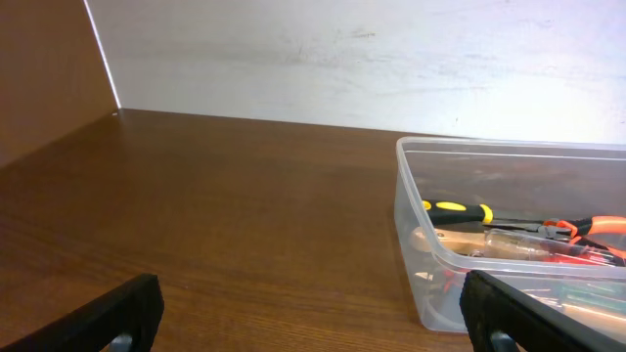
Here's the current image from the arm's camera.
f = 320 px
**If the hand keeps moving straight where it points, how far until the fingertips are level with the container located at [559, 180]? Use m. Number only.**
0.274

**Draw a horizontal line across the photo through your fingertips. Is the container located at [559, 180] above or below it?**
above

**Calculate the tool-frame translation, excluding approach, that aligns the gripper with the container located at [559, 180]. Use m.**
right: 0.301 and down: 0.101

